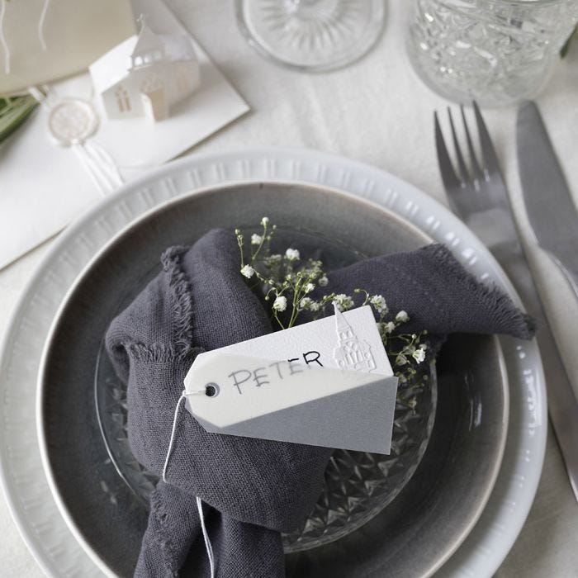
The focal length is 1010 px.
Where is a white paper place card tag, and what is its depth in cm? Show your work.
Position in the image: (300, 386)
Endpoints: (187, 390), (396, 382)
Apparent size = sqrt((396 - 187)^2 + (390 - 382)^2) = 209 px
Actual size ≈ 9.4 cm
Depth = focal length * actual size / apparent size = 1010 * 9.4 / 209 = 45.4 cm
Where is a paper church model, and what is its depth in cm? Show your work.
Position in the image: (145, 74)
Endpoints: (97, 92), (195, 56)
Apparent size = sqrt((195 - 97)^2 + (92 - 56)^2) = 104 px
Actual size ≈ 6.4 cm
Depth = focal length * actual size / apparent size = 1010 * 6.4 / 104 = 62.2 cm
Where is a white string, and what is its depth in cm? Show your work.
Position in the image: (172, 435)
Endpoints: (163, 480), (183, 391)
Apparent size = sqrt((183 - 163)^2 + (480 - 391)^2) = 91 px
Actual size ≈ 4.1 cm
Depth = focal length * actual size / apparent size = 1010 * 4.1 / 91 = 45.5 cm
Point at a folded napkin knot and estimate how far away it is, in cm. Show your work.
Position in the image: (232, 461)
Endpoints: (136, 567), (443, 247)
Apparent size = sqrt((443 - 136)^2 + (567 - 247)^2) = 443 px
Actual size ≈ 21.2 cm
Depth = focal length * actual size / apparent size = 1010 * 21.2 / 443 = 48.3 cm
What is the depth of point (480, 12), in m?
0.602
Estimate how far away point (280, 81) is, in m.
0.663
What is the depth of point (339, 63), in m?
0.668
